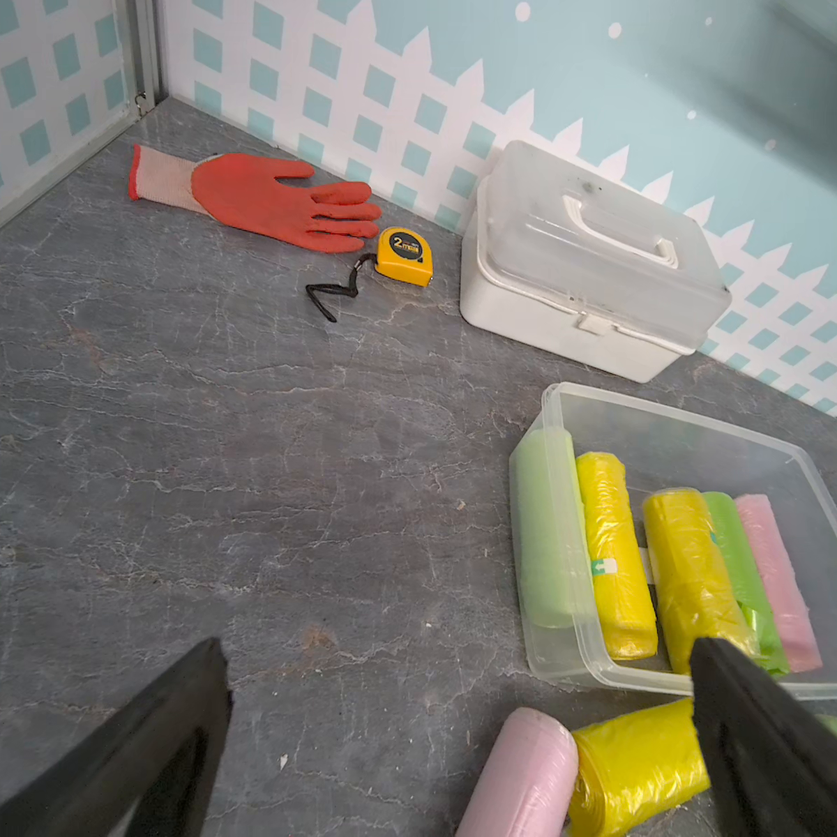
If this photo were printed on thin paper and viewed from the printed side, on which side would the storage box at (589, 271) be: right or left?

right

In the camera image, which way does the gripper travel when it goes straight from the bright green roll at (729, 533) over to the pink roll at (524, 786): left or right?

left

To tow the storage box at (589, 271) toward the nearer side edge of the picture, do you pull it right?

yes

Sweeping across the image from its right edge, which of the pink roll at (524, 786) or the bright green roll at (729, 533) would the gripper draw level with first?

the bright green roll

A scanner reads this picture one horizontal line at a time, beginning with the top line. Which of the bright green roll at (729, 533) or the pink roll at (524, 786) does it reach first?

the bright green roll

